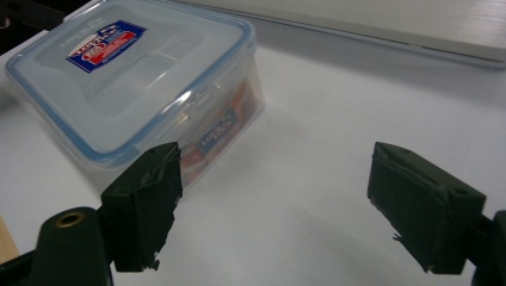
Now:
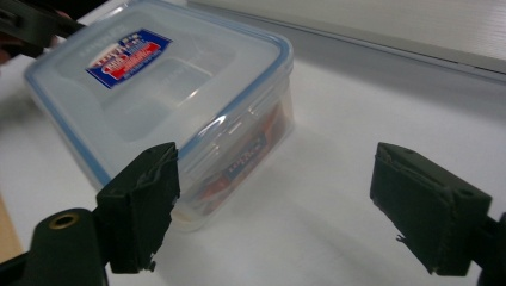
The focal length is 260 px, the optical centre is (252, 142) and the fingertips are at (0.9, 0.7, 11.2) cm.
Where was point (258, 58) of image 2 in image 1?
[223, 40]
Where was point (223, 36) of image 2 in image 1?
[193, 22]
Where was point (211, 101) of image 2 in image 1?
[181, 78]
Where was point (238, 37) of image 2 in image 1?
[206, 23]
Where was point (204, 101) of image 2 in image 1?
[175, 78]
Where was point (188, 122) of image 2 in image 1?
[160, 96]
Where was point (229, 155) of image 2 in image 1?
[200, 126]
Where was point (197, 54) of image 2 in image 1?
[169, 39]
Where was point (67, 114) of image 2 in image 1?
[48, 98]
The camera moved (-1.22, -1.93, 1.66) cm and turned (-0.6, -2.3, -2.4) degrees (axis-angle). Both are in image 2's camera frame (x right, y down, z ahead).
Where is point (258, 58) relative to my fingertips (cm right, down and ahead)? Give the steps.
Same point in image 1: (223, 40)
Lens distortion: small
Without the rotation = (223, 40) rotated by (0.6, 2.3, 2.4) degrees = (238, 36)
Parallax in y = 36 - 58 = -22 px
Pixels from centre = 36 - 142 = -106 px
Depth = (focal length * move down - pixels from centre * move ahead) / parallax = (260 * (-1.93) - (-106) * 1.66) / (-22) = (-501.8 - (-175.96)) / (-22) = -325.84 / (-22) = 14.8 cm
Right of the camera = (x - centre x) * depth / focal length = (258 - 252) * 14.8 / 260 = 0.3 cm
Down from the camera = (y - centre y) * depth / focal length = (58 - 142) * 14.8 / 260 = -4.8 cm
From the fingertips = (right, down, depth) - fingertips = (0.3, -4.8, 14.8) - (0.9, 0.7, 11.2) = (-0.6, -5.5, 3.6) cm
Between the fingers? no
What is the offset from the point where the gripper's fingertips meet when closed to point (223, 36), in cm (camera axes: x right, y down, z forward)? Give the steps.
Same point in image 1: (193, 22)
Lens distortion: small
Without the rotation = (193, 22) rotated by (0.6, 2.3, 2.4) degrees = (209, 17)
Parallax in y = 17 - 36 = -19 px
Pixels from centre = 17 - 142 = -125 px
Depth = (focal length * move down - pixels from centre * move ahead) / parallax = (260 * (-1.93) - (-125) * 1.66) / (-19) = (-501.8 - (-207.5)) / (-19) = -294.3 / (-19) = 15.5 cm
Right of the camera = (x - centre x) * depth / focal length = (223 - 252) * 15.5 / 260 = -1.7 cm
Down from the camera = (y - centre y) * depth / focal length = (36 - 142) * 15.5 / 260 = -6.3 cm
From the fingertips = (right, down, depth) - fingertips = (-1.7, -6.3, 15.5) - (0.9, 0.7, 11.2) = (-2.6, -7.0, 4.3) cm
Between the fingers? no
